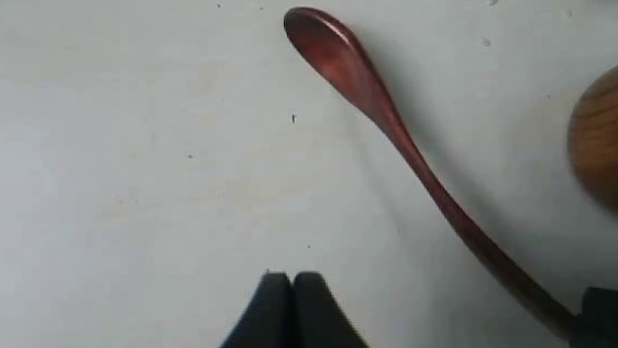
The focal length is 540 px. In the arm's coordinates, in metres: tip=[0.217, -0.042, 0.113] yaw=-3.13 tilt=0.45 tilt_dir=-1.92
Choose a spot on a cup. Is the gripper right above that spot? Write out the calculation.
Cup: at (608, 133)
Spot straight below the gripper: (243, 259)
Offset right in the image ≈ 0.137 m
Offset up in the image ≈ 0.051 m
Image right, in the arm's axes = (cos(yaw), sin(yaw)) = (cos(-3.13), sin(-3.13)) = (-1.000, -0.012)
Image up, in the arm's axes = (-sin(yaw), cos(yaw)) = (0.012, -1.000)
Move = offset right × image right + offset up × image up = 0.137 × (-1.000, -0.012) + 0.051 × (0.012, -1.000) = (-0.136, -0.053) m
Target = tip + move = (0.217, -0.042) + (-0.136, -0.053) = (0.081, -0.095) m
Distance to move = √((-0.136)² + (-0.053)²) = 0.146 m
Lined up (within 0.02 m)? 0.146 ≥ 0.02, so no
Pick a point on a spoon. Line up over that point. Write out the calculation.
Spoon: at (375, 96)
Spot straight below the gripper: (243, 259)
Offset right in the image ≈ 0.056 m
Offset up in the image ≈ 0.070 m
Image right, in the arm's axes = (cos(yaw), sin(yaw)) = (cos(-3.13), sin(-3.13)) = (-1.000, -0.012)
Image up, in the arm's axes = (-sin(yaw), cos(yaw)) = (0.012, -1.000)
Move = offset right × image right + offset up × image up = 0.056 × (-1.000, -0.012) + 0.070 × (0.012, -1.000) = (-0.055, -0.071) m
Target = tip + move = (0.217, -0.042) + (-0.055, -0.071) = (0.162, -0.113) m
Distance to move = √((-0.055)² + (-0.071)²) = 0.090 m
Already lined up (within 0.02 m)? 0.090 ≥ 0.02, so no
